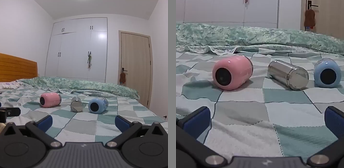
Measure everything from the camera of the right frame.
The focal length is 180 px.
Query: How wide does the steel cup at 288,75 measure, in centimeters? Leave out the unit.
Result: 6
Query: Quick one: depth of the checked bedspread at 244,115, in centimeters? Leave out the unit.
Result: 29
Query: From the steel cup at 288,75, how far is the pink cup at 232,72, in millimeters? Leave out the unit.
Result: 141
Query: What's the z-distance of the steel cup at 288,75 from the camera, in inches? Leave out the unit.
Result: 18
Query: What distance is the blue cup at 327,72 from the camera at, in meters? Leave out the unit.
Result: 0.47
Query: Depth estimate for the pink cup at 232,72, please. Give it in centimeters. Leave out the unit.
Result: 42
